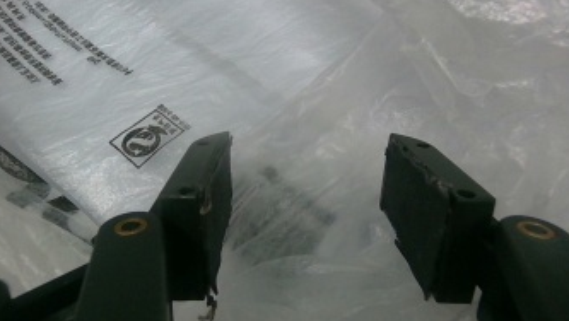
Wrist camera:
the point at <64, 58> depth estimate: 14.2 cm.
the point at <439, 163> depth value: 8.6 cm.
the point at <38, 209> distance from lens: 11.3 cm.
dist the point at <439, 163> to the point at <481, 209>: 1.7 cm.
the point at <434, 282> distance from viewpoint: 7.8 cm.
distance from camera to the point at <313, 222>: 11.2 cm.
